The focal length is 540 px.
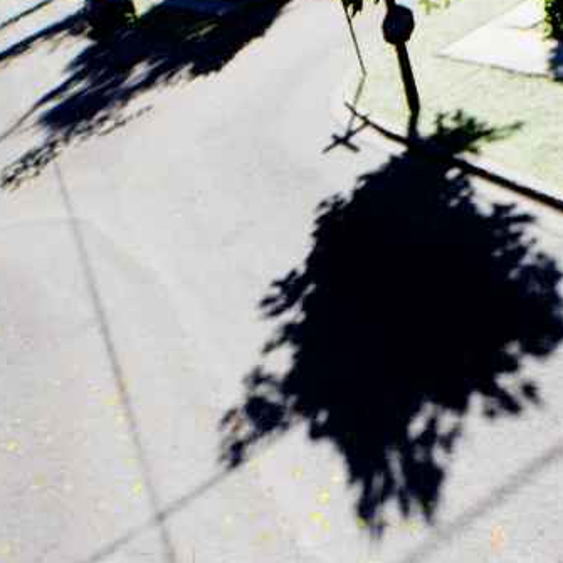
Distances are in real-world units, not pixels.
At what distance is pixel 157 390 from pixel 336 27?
11889 mm

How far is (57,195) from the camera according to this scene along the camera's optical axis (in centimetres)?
1354

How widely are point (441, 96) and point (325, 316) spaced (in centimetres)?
500

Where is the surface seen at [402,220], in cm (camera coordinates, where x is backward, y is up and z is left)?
(-711, 76, -161)

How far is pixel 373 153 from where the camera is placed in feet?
29.1

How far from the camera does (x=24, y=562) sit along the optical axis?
5241 mm

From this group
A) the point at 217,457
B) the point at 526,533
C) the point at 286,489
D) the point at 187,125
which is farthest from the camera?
the point at 187,125

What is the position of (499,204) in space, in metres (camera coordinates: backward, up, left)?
(-6.55, 0.92, -2.69)

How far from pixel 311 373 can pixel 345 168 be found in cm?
431

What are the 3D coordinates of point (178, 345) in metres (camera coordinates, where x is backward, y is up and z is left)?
(-6.98, -0.85, 1.29)

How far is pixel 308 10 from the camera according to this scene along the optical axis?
57.2ft

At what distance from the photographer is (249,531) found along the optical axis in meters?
4.45

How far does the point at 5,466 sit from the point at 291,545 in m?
4.10

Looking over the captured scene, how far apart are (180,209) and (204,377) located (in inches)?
182

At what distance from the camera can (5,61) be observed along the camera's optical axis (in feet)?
128

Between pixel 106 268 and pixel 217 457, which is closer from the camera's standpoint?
pixel 217 457

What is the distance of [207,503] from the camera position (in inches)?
192

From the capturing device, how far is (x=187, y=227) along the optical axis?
9488mm

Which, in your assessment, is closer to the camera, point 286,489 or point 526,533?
point 526,533

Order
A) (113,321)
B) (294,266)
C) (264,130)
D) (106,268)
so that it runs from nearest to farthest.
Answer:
1. (294,266)
2. (113,321)
3. (106,268)
4. (264,130)

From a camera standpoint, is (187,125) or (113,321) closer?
(113,321)

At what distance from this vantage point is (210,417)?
18.8ft

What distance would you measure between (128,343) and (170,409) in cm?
172
